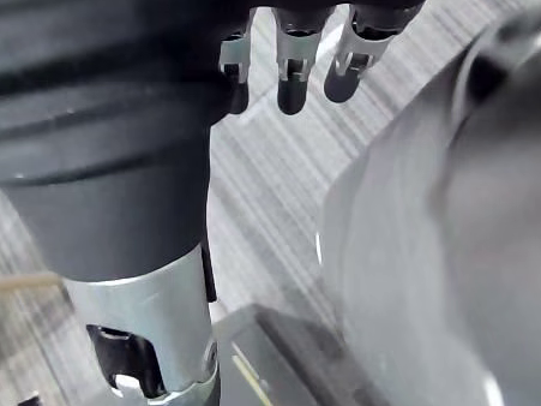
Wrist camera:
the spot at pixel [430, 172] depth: 15.1 centimeters.
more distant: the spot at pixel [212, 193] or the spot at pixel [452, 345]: The spot at pixel [212, 193].
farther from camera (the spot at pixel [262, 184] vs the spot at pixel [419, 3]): The spot at pixel [262, 184].
